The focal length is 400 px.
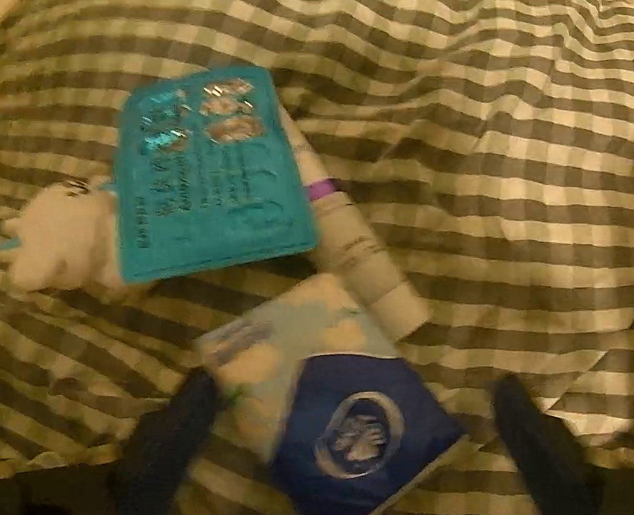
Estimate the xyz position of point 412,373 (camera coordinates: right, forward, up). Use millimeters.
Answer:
(25, 102, -31)

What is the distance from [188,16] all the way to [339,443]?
179 millimetres

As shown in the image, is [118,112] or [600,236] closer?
[600,236]

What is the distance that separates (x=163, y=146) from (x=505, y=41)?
15.1 centimetres

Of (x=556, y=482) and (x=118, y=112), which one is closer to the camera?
(x=556, y=482)

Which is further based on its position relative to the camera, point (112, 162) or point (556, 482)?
point (112, 162)

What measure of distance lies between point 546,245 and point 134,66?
19.0 cm

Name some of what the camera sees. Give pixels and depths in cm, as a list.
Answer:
- teal blister card (215,177): 13.3 cm
- white tube (356,247): 13.4 cm
- soft tissue pack (330,389): 10.0 cm
- white plush toy (60,241): 11.0 cm

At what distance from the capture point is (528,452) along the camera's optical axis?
0.075 metres

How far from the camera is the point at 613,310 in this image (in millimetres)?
115

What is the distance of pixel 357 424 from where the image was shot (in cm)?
9.6

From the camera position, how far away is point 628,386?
0.347 feet

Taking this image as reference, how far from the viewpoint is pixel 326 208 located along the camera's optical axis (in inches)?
5.42

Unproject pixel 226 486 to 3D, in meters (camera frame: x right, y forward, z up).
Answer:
(-0.028, 0.100, -0.066)

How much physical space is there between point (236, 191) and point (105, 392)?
8.2 cm

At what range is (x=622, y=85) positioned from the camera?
0.133 meters

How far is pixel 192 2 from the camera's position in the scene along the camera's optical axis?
150mm

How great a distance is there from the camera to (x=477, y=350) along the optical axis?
12.3cm
